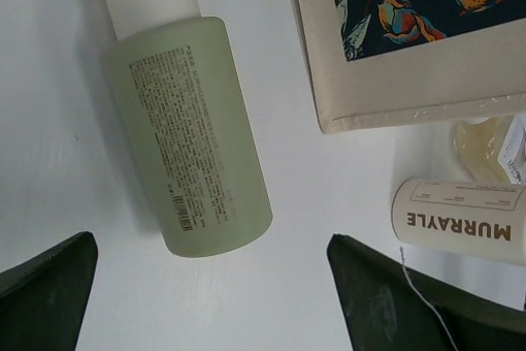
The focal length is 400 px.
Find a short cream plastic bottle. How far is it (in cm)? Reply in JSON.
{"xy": [483, 221], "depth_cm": 33.7}
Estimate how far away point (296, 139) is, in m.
0.326
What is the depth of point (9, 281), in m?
0.098
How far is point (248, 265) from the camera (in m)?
0.310
